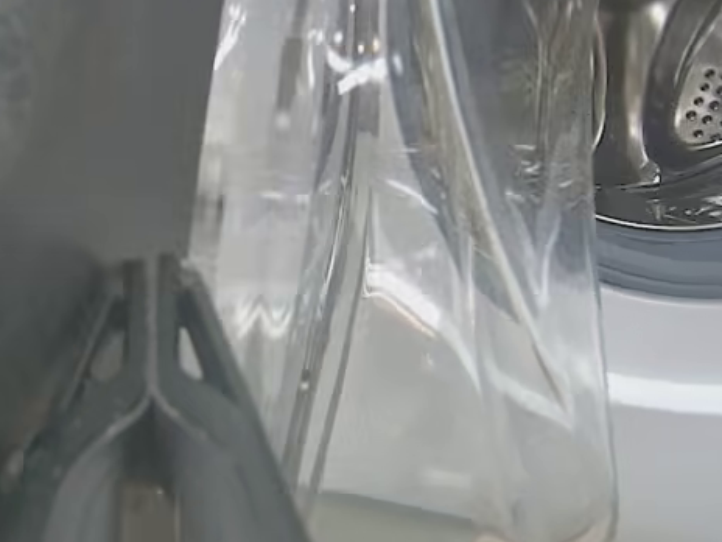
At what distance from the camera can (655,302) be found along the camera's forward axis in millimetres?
591

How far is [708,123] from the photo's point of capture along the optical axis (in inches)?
35.63

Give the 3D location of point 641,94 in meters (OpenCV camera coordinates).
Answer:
(0.290, -0.190, 0.901)

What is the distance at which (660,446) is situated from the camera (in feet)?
2.063

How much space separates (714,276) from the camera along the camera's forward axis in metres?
0.579

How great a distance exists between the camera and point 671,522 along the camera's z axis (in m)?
0.666

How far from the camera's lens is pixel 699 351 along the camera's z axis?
1.981ft

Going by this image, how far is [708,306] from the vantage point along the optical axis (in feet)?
1.931

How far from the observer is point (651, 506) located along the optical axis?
66.1cm

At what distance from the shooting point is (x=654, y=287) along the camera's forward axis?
0.584 m
